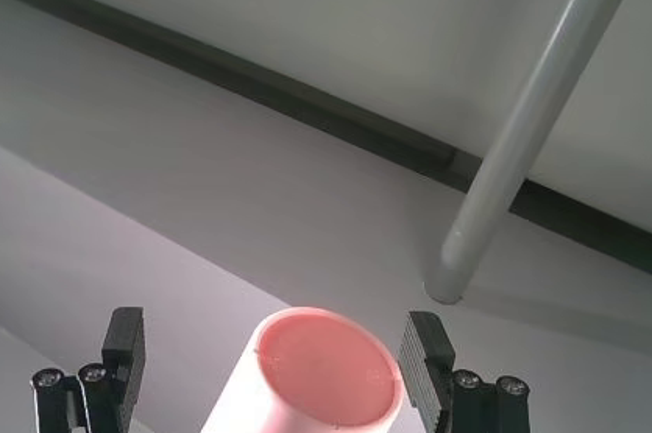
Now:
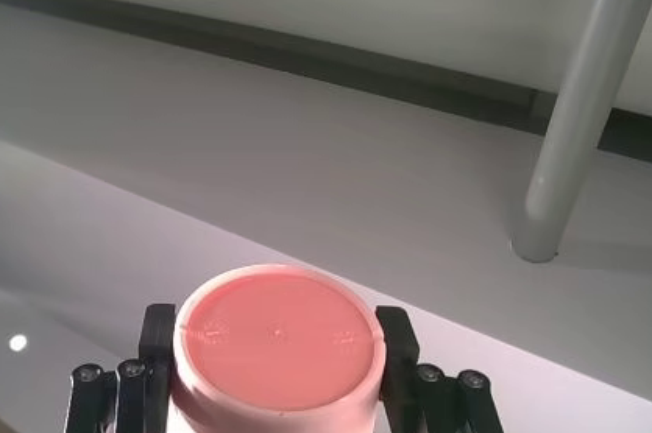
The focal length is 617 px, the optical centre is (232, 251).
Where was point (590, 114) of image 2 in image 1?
[507, 181]
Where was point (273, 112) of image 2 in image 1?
[221, 130]
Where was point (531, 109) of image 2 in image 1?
[449, 164]
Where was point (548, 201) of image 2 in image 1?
[462, 251]
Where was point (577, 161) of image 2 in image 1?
[491, 220]
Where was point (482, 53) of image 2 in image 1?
[418, 109]
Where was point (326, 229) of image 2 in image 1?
[263, 249]
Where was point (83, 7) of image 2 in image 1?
out of view
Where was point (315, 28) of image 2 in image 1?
[270, 58]
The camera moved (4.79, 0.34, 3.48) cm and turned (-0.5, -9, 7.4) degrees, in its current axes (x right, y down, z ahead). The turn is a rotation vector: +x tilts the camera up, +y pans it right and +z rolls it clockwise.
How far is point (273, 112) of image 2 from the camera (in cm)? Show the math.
Match in image 1: (221, 130)
Lens distortion: small
With the camera's turn undone = (221, 130) rotated by (0.5, 9, -7.4) degrees = (302, 120)
Shift in x = 302 - 273 = 29 px
Pixels from centre = 302 - 232 = 70 px
Depth = (focal length × move right - pixels from centre × move ahead) / shift = (617 × 4.79 - 70 × 3.48) / 29 = (2955.43 - 243.6) / 29 = 2711.83 / 29 = 93.5 cm
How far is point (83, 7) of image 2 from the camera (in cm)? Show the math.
Match in image 1: out of view, so can't triangulate
Depth ≈ 126.7 cm
